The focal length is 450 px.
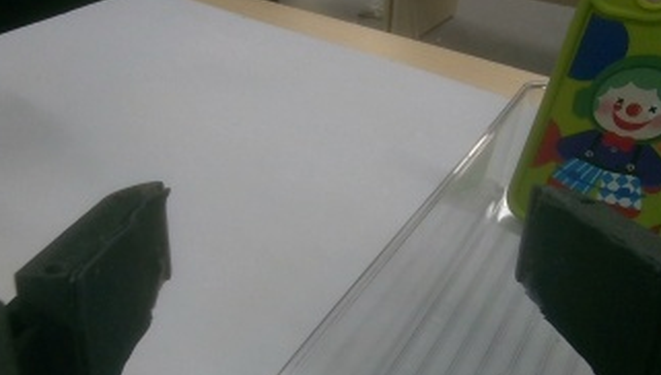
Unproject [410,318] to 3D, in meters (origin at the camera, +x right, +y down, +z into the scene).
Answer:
(0.039, 0.064, 0.223)

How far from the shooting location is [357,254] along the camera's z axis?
9.97 inches

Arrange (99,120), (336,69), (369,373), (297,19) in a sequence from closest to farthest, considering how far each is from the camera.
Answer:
(369,373), (99,120), (336,69), (297,19)

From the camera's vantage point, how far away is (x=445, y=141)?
33.3 cm

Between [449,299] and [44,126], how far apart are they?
0.330 metres

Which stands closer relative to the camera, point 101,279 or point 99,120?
point 101,279

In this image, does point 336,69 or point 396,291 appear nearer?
point 396,291

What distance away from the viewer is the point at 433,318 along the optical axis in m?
0.223

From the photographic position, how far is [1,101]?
0.373 meters

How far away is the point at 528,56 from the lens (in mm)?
1881

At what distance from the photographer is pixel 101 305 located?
0.067 metres

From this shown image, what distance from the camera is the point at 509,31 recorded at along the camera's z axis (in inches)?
80.67

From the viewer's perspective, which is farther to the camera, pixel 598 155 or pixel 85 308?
pixel 598 155

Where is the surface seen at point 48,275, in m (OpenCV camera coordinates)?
(-0.039, 0.012, 0.060)

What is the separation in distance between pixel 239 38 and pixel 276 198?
255 mm

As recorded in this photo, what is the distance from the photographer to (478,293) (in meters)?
0.234

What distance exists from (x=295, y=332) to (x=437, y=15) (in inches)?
81.81

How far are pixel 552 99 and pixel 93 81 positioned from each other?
37.7 centimetres

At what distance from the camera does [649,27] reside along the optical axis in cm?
20.2

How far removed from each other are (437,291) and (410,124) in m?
0.153

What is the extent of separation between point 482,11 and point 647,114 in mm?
2267

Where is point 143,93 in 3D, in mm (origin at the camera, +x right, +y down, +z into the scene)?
(-166, -83, 384)

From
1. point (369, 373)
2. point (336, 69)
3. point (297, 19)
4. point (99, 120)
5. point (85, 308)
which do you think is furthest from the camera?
point (297, 19)
